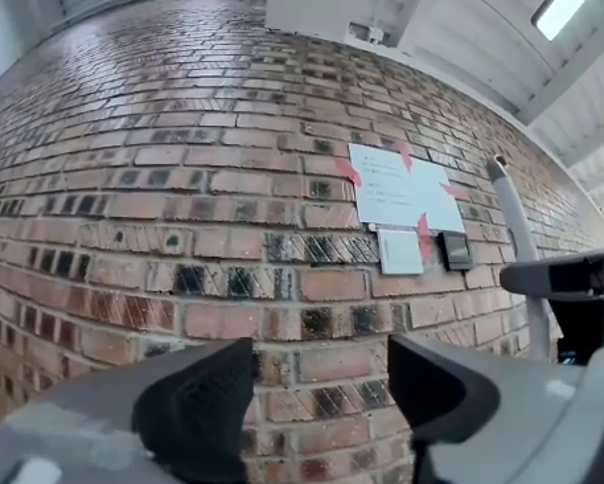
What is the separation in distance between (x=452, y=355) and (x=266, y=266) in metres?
0.28

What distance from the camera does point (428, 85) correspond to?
2.319 ft

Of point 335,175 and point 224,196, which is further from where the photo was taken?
point 335,175

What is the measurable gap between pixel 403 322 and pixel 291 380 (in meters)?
0.21

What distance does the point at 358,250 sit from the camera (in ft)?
1.13

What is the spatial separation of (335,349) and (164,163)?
18.32 inches

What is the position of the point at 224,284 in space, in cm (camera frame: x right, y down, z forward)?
(-11.9, 6.5, 29.4)

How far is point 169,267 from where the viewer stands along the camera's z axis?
11.40 inches

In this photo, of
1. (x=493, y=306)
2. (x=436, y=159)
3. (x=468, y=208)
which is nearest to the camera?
(x=493, y=306)

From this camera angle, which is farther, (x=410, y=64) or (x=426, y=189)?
(x=410, y=64)

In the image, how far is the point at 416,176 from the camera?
437 mm

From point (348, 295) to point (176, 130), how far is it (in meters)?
0.50

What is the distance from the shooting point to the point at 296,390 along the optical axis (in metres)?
0.25

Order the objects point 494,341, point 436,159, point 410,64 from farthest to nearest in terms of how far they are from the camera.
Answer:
point 410,64 > point 436,159 > point 494,341

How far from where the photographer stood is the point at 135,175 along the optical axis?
335 millimetres

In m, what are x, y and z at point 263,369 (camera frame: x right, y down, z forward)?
(-0.057, 0.182, 0.259)

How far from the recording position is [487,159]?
0.56 meters

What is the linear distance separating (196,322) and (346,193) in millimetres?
344

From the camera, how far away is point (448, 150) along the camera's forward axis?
515 millimetres

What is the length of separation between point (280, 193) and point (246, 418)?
14.45 inches

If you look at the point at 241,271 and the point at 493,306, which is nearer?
the point at 241,271

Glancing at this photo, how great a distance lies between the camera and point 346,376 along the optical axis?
0.879 feet

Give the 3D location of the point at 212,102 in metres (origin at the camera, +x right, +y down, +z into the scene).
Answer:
(-0.235, -0.353, 0.432)
